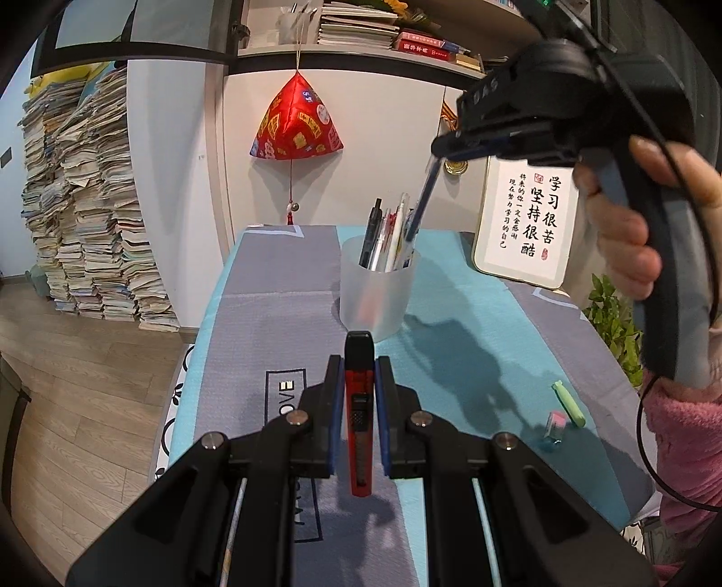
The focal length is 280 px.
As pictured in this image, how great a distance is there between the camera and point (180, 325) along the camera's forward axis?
0.810m

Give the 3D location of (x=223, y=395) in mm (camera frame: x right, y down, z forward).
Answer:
(-130, 94, 223)

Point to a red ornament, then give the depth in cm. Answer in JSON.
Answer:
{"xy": [296, 122], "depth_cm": 41.2}

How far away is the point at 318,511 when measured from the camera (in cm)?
15.7

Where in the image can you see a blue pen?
(422, 199)

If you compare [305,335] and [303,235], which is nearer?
[305,335]

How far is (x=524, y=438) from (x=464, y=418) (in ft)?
0.231

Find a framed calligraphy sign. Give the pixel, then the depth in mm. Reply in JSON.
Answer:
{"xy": [528, 221], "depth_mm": 398}

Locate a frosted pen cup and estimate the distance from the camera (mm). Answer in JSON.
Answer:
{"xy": [377, 289], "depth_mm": 251}

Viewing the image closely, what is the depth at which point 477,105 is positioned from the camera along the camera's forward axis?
10.5 centimetres

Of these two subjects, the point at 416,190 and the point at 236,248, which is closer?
the point at 236,248

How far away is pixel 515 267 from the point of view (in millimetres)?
419

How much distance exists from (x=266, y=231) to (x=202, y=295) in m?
0.442

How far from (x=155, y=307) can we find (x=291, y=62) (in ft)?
3.041

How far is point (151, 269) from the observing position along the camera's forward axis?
0.743 m

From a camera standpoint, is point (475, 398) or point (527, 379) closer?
point (475, 398)

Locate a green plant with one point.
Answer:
(618, 325)

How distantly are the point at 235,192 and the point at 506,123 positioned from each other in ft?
2.206

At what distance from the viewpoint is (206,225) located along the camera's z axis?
0.603 metres

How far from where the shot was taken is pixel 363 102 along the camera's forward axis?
1.706 ft

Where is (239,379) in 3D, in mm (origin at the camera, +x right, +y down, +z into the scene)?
(-119, 81, 240)

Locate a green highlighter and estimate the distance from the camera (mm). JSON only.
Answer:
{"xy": [569, 402], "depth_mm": 234}

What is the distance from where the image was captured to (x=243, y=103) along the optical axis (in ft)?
1.569
